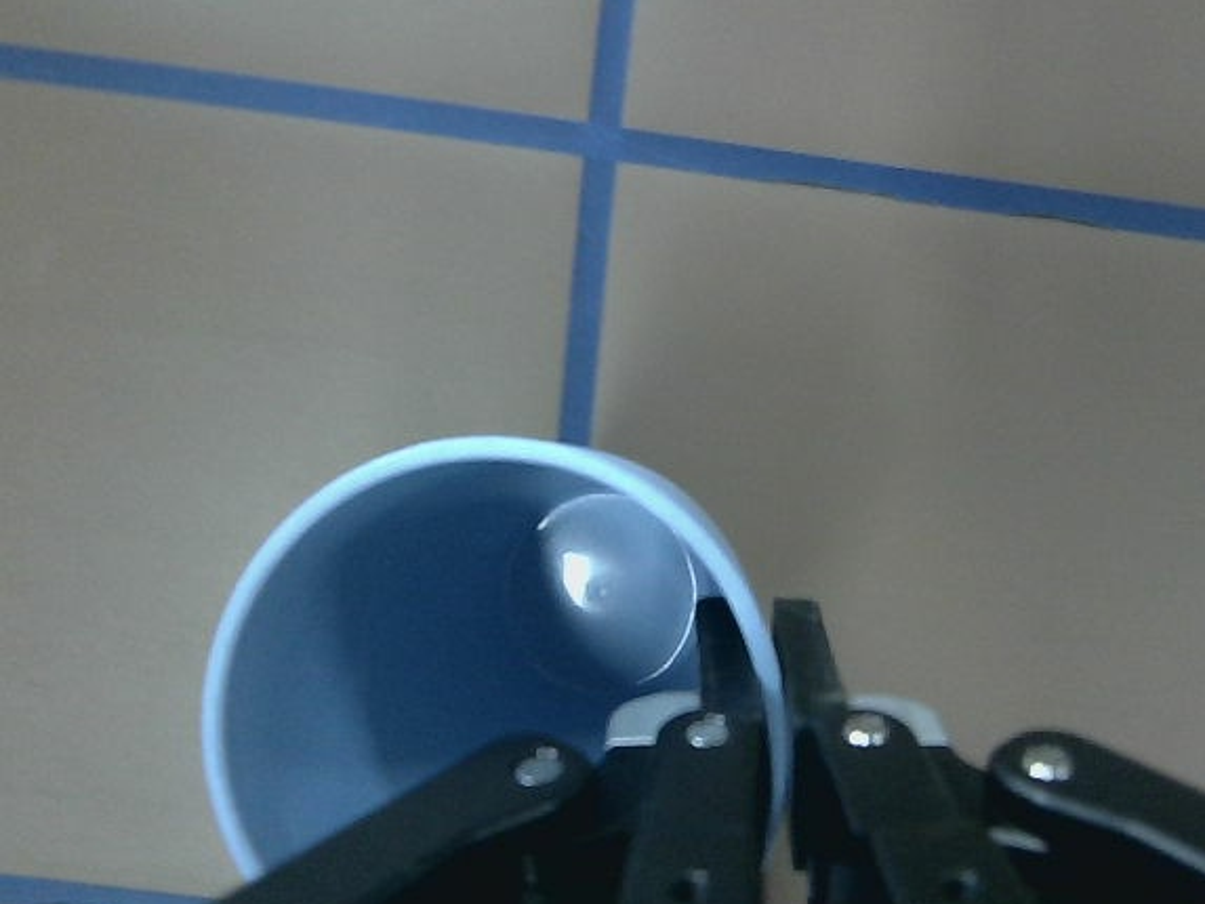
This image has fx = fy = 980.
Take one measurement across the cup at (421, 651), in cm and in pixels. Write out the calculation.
Real size ~ 8.1 cm
Endpoints: (206, 671), (761, 620)
Size in the image = sqrt((761 - 206)**2 + (671 - 620)**2) = 557 px
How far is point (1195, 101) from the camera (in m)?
0.259
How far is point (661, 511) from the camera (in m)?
0.144
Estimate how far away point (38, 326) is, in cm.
26.3
